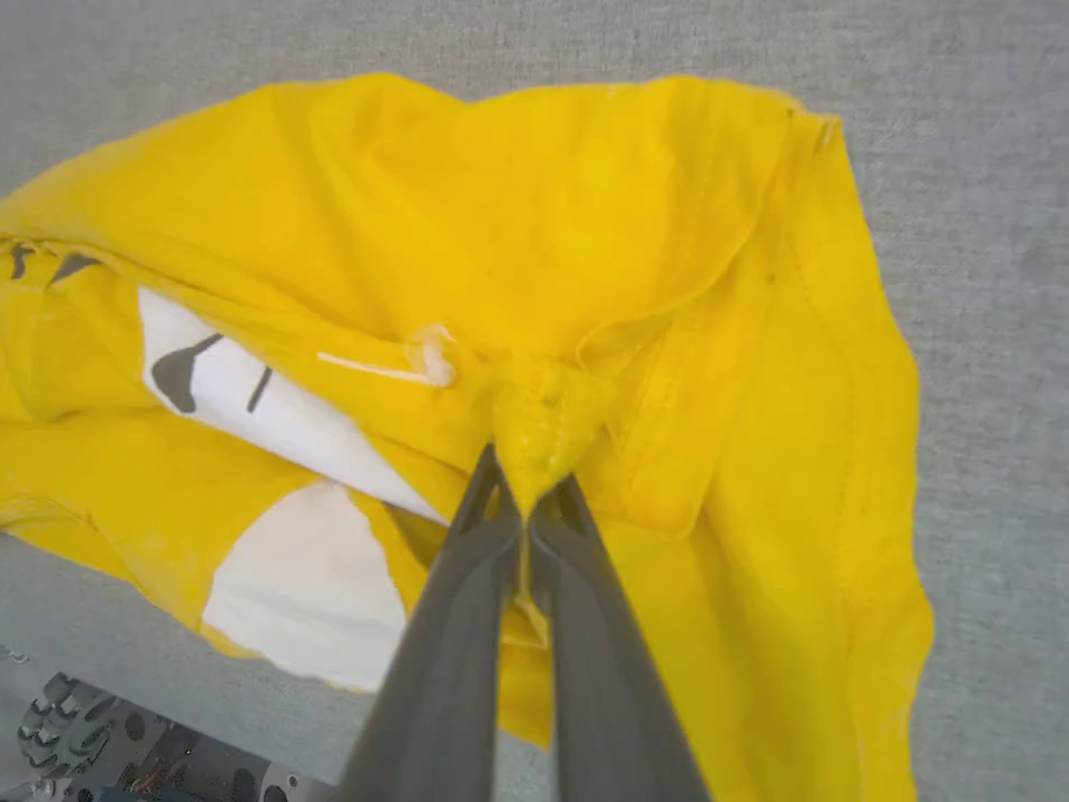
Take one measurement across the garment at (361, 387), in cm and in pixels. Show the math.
Physical span ≈ 15.5 cm
Edges: (358, 691), (365, 76)
Apparent span = √((365 − 358)² + (691 − 76)²) = 615 px
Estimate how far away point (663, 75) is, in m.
0.129
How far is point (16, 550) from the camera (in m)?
0.224
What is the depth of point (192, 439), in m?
0.159
